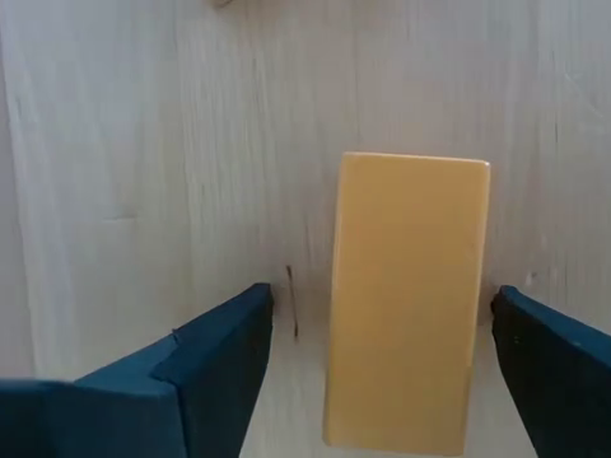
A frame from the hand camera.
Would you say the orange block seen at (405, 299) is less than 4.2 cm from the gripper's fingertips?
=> yes
